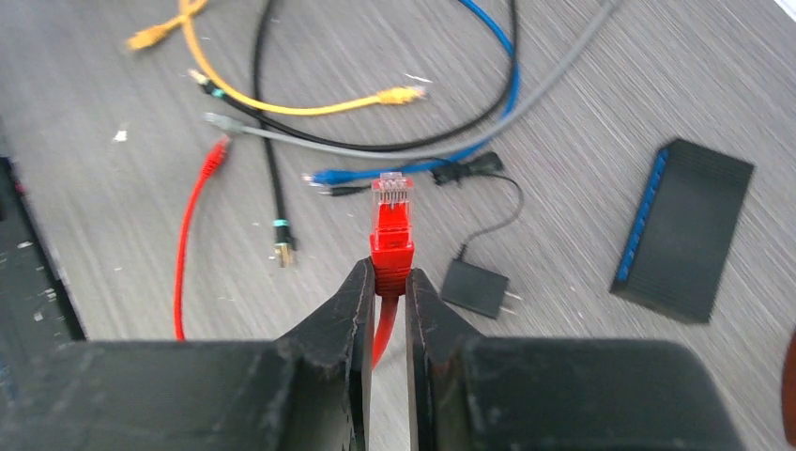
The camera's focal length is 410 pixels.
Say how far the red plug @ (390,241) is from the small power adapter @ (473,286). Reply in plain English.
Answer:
About 20.7 cm, straight-line.
